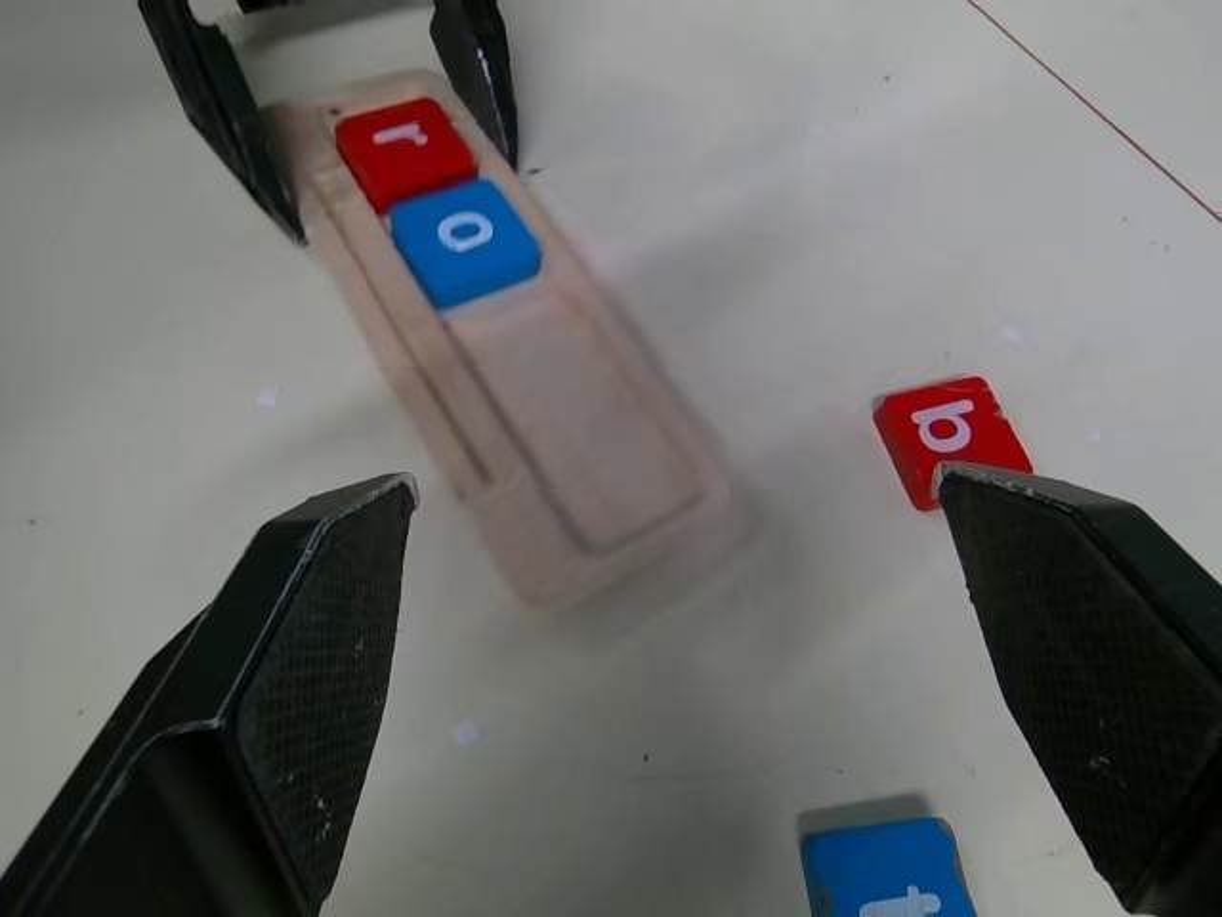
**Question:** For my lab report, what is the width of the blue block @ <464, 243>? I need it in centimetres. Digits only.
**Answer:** 3.4

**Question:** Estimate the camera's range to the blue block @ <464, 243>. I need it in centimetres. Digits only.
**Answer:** 20.6

